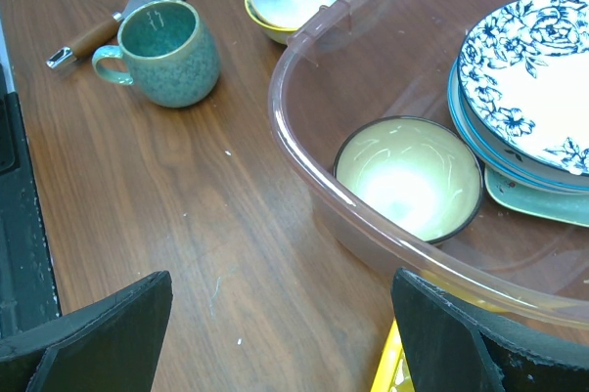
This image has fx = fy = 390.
> In image terms, is the needed movement of the teal mug to the left or to the right to align it with the gripper?
right
> Say right or left: where is the blue floral plate @ column 524, row 56 relative to the gripper jaws in the photo?
right
> In the direction the gripper is pointing, would moving 30 cm take the fingertips beyond the teal mug?
no
